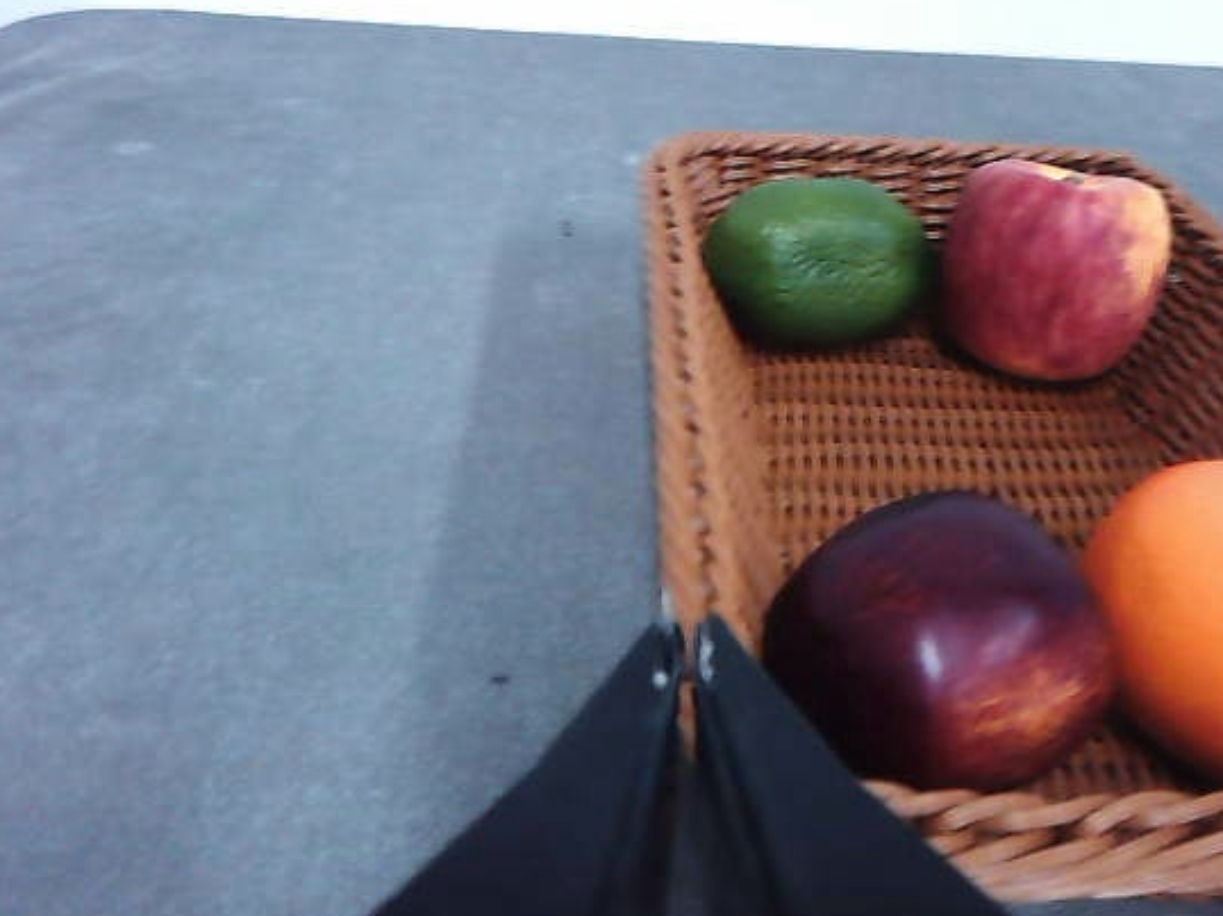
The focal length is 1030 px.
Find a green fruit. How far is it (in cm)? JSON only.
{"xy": [819, 260], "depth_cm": 33.6}
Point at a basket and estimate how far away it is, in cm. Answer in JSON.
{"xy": [703, 403], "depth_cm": 24.4}
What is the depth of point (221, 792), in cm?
22.5
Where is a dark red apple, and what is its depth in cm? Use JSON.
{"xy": [939, 642], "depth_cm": 19.0}
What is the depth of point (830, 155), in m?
0.391
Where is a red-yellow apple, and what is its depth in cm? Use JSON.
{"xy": [1051, 269], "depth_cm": 32.2}
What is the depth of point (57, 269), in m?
0.400
